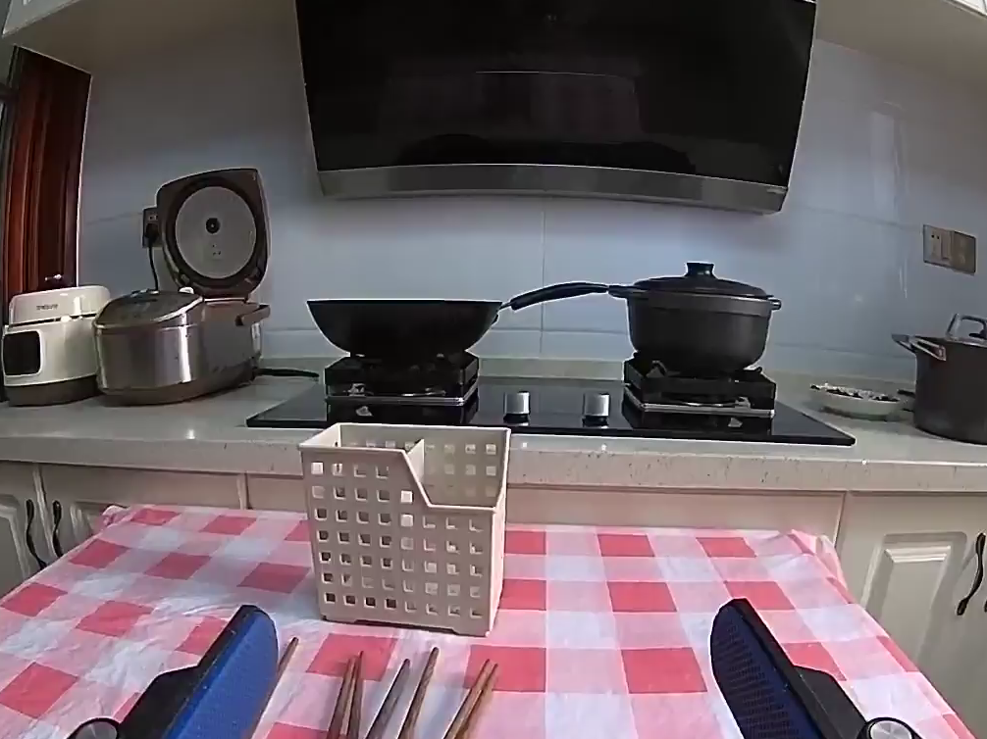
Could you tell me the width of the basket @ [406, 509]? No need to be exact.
15 centimeters
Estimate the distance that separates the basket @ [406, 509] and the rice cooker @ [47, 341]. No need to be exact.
93 centimeters
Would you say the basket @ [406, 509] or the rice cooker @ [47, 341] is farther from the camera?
the rice cooker
